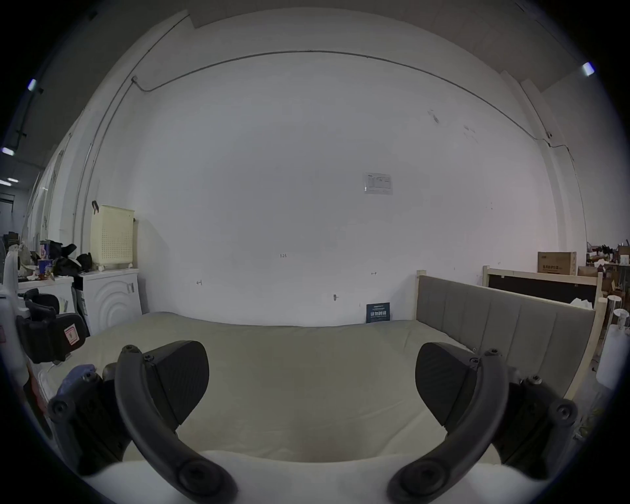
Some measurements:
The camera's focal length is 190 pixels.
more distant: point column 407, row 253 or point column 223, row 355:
point column 407, row 253
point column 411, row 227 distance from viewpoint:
1.2m
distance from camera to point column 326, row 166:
1.2m
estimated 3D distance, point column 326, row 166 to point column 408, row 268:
0.9m
